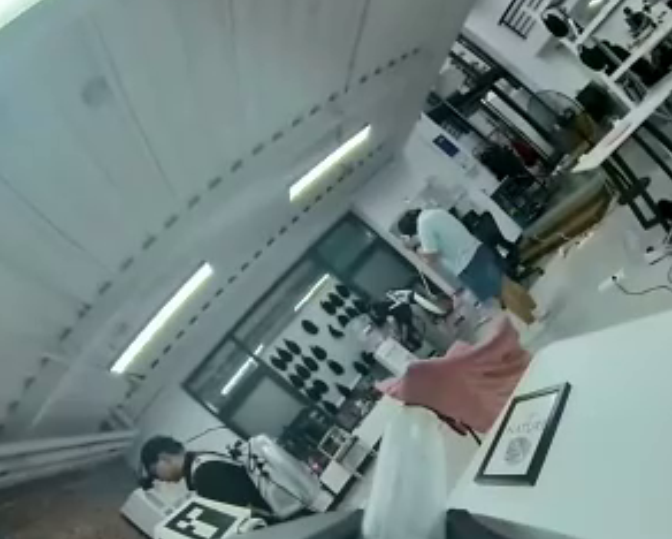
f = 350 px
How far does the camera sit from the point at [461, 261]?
105.5 in
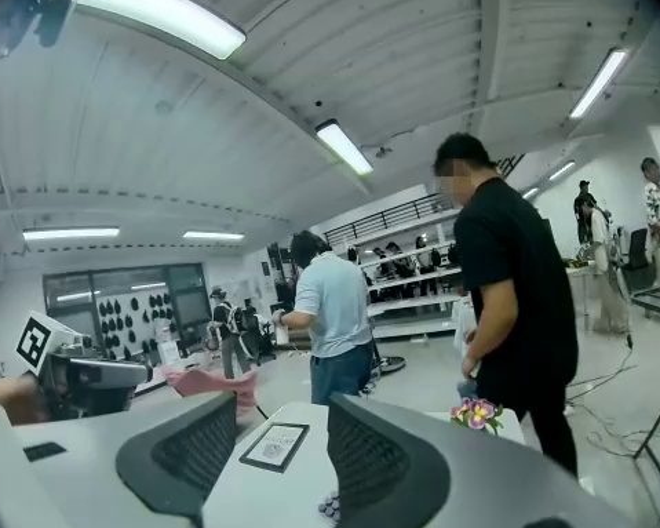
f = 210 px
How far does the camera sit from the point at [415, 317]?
162.9 in
